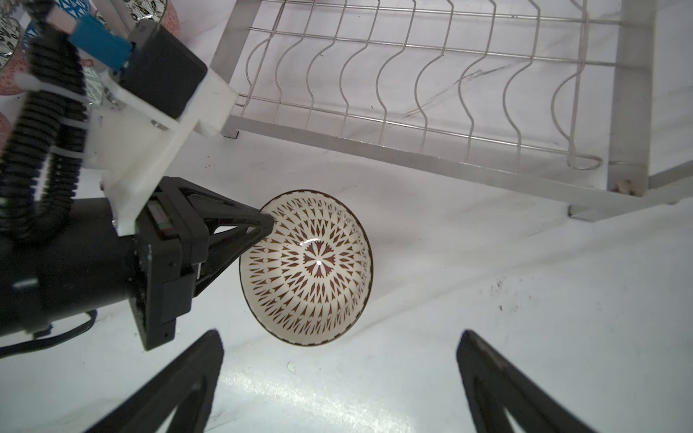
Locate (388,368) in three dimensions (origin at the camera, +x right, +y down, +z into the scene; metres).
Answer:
(0.047, 0.140, 0.220)

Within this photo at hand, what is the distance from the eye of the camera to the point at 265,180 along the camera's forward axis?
0.941 feet

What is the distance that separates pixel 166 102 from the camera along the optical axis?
0.375ft

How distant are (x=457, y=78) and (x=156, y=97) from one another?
273mm

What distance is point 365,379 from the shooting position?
0.727ft

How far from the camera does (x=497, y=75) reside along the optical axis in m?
0.25

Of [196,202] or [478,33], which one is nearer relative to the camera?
[196,202]

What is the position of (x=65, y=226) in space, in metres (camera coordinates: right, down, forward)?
(-0.128, 0.010, 0.114)

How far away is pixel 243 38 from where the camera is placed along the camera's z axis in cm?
27.8

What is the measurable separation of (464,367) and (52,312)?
0.592 ft

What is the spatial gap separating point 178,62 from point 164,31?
0.036 feet

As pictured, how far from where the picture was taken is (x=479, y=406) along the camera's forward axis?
0.08 meters

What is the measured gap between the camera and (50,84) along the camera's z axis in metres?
0.09

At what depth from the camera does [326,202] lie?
0.20 m

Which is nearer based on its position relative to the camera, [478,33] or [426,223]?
[426,223]

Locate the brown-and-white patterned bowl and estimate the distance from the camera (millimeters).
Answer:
[305,268], 220 millimeters

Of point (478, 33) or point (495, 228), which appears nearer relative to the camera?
point (495, 228)

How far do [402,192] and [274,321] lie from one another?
0.543 ft
